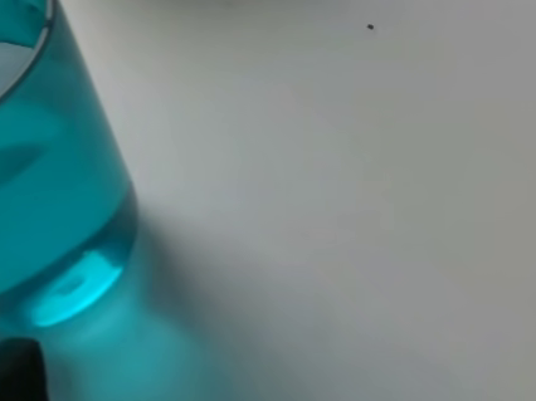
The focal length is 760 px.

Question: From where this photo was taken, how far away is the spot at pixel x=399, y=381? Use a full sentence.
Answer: The range from the camera to the spot at pixel x=399, y=381 is 21.6 cm.

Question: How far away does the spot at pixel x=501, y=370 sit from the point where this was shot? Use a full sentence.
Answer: Relative to the camera, the spot at pixel x=501, y=370 sits at a depth of 21.5 cm.

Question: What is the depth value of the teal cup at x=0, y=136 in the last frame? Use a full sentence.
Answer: The teal cup at x=0, y=136 in the last frame lies at roughly 15.6 cm from the camera.

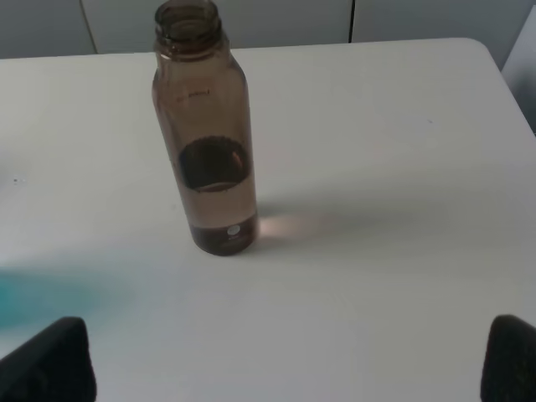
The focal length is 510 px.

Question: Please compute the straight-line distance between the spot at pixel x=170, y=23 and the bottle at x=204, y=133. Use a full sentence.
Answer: Taking depth into account, the spot at pixel x=170, y=23 and the bottle at x=204, y=133 are 7.2 cm apart.

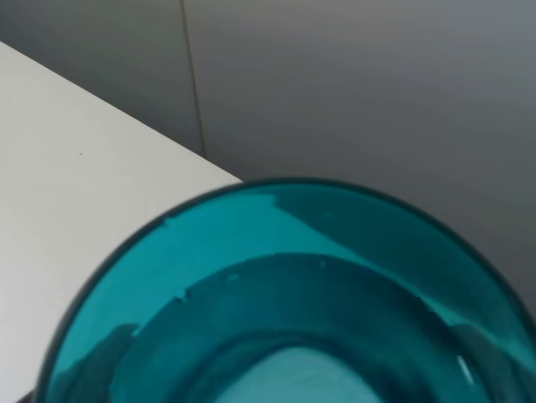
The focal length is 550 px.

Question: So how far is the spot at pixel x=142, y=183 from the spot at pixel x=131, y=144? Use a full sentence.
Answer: The spot at pixel x=142, y=183 and the spot at pixel x=131, y=144 sit about 3.6 cm from each other.

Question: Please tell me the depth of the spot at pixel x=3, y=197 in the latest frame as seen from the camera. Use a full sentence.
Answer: The spot at pixel x=3, y=197 in the latest frame has a depth from the camera of 36.2 cm.

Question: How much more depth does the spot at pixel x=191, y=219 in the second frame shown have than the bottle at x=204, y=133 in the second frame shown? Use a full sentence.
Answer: The depth gap between the bottle at x=204, y=133 in the second frame shown and the farther spot at pixel x=191, y=219 in the second frame shown is 8.6 cm.

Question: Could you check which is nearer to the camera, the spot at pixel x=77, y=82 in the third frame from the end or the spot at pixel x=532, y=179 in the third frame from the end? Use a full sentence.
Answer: Measured from the camera, the closer of the spot at pixel x=77, y=82 in the third frame from the end and the spot at pixel x=532, y=179 in the third frame from the end is the spot at pixel x=77, y=82 in the third frame from the end.

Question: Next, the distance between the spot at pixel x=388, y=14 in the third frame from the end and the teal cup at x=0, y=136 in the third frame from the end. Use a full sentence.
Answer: From the spot at pixel x=388, y=14 in the third frame from the end to the teal cup at x=0, y=136 in the third frame from the end it is 16.8 cm.

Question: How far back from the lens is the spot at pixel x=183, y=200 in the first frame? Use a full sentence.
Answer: The photo places the spot at pixel x=183, y=200 in the first frame at a depth of 24.9 cm.

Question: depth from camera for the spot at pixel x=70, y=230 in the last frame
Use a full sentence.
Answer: From the lens, the spot at pixel x=70, y=230 in the last frame is about 34.5 cm away.

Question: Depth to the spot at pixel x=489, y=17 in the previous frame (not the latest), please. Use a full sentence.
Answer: The spot at pixel x=489, y=17 in the previous frame (not the latest) lies at roughly 73.6 cm from the camera.

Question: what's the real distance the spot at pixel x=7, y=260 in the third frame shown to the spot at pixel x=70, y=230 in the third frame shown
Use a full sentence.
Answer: Measured point to point, the spot at pixel x=7, y=260 in the third frame shown and the spot at pixel x=70, y=230 in the third frame shown are 3.8 cm apart.

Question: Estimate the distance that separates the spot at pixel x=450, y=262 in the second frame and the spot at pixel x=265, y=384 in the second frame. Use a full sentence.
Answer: The vector from the spot at pixel x=450, y=262 in the second frame to the spot at pixel x=265, y=384 in the second frame has a length of 19.1 cm.

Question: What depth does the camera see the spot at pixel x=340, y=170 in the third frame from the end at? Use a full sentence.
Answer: The camera sees the spot at pixel x=340, y=170 in the third frame from the end at a depth of 24.9 cm.

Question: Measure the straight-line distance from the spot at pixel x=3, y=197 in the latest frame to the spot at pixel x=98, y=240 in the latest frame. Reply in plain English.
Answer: Straight-line distance, the spot at pixel x=3, y=197 in the latest frame to the spot at pixel x=98, y=240 in the latest frame: 7.5 cm.

